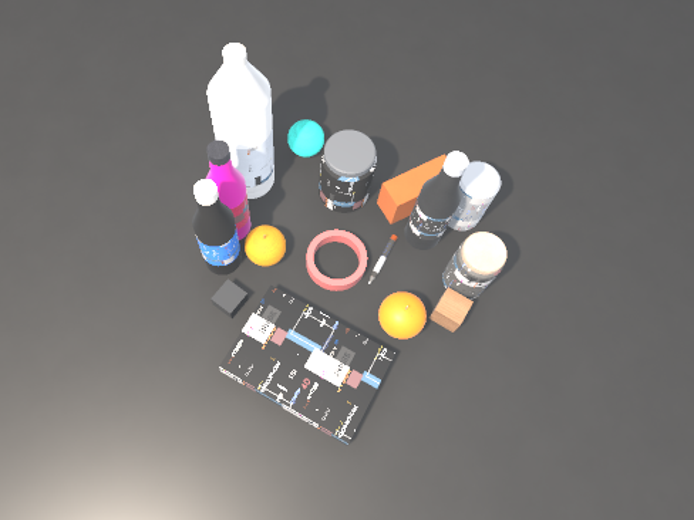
What's the range from the camera to the bottle at x=215, y=229? I need it in centimetres. Digits only.
82.2
How far does the camera sit from the jar at x=346, y=171? I need it in centimetres. Digits only.
90.6
How far is the ball at x=306, y=138 from where the picture was taken? I need it in centimetres. Digits only.
100.7
